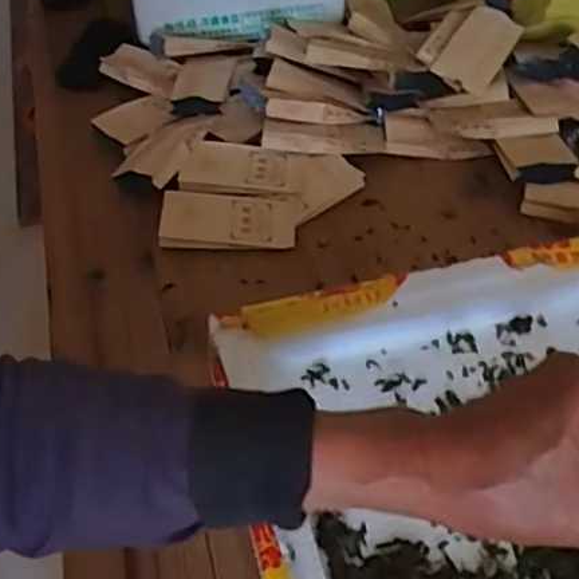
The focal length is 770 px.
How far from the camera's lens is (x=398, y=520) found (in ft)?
1.497

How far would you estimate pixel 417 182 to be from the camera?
0.664 m

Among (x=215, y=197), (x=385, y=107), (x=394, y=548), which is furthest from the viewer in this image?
(x=385, y=107)

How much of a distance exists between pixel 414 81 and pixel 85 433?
0.464m

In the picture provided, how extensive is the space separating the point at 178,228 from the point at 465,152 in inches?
10.42

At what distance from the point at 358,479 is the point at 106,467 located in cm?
11.7

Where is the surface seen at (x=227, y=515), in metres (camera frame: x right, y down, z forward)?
(-0.031, 0.109, 0.385)

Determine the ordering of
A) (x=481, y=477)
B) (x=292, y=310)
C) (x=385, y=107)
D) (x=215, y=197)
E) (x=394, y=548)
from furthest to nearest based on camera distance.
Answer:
(x=385, y=107)
(x=215, y=197)
(x=292, y=310)
(x=394, y=548)
(x=481, y=477)

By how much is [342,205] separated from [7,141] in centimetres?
97.3

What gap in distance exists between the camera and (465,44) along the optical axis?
2.342 ft

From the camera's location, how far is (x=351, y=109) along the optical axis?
692mm

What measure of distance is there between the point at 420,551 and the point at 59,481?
0.206 metres

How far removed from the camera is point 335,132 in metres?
0.678

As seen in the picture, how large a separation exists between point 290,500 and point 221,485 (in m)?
0.033

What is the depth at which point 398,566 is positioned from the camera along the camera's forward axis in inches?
17.24

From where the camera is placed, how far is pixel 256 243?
0.616 meters

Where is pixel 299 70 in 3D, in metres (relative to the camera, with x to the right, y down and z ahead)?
(0.010, -0.207, 0.713)

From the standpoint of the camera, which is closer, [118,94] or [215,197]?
[215,197]

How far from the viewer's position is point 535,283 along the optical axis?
0.552m

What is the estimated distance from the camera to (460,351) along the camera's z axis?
1.766 ft

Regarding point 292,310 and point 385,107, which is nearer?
point 292,310

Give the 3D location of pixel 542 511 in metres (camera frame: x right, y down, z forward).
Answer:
(0.103, 0.091, 0.338)
